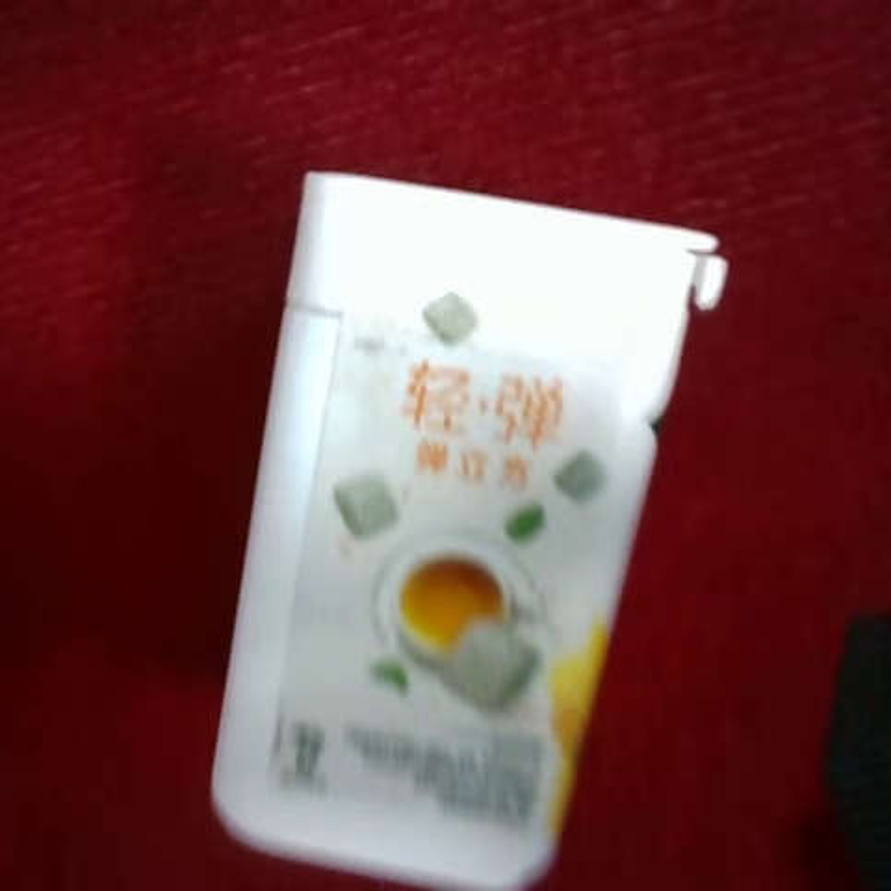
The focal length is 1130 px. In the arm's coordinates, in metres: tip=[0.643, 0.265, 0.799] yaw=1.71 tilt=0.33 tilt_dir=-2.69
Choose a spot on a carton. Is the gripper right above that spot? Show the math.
Carton: pixel (455, 539)
Spot straight below the gripper: (369, 692)
Offset right in the image ≈ 0.010 m
Offset up in the image ≈ 0.018 m
Image right, in the arm's axes = (cos(yaw), sin(yaw)) = (cos(1.71), sin(1.71)) = (-0.139, 0.990)
Image up, in the arm's axes = (-sin(yaw), cos(yaw)) = (-0.990, -0.139)
Move = offset right · image right + offset up · image up = 0.010 · (-0.139, 0.990) + 0.018 · (-0.990, -0.139) = (-0.019, 0.007) m
Target = tip + move = (0.643, 0.265) + (-0.019, 0.007) = (0.624, 0.272) m
Distance to move = √((-0.019)² + 0.007²) = 0.02025 m
Lined up (within 0.02 m)? 0.02025 ≥ 0.02, so no
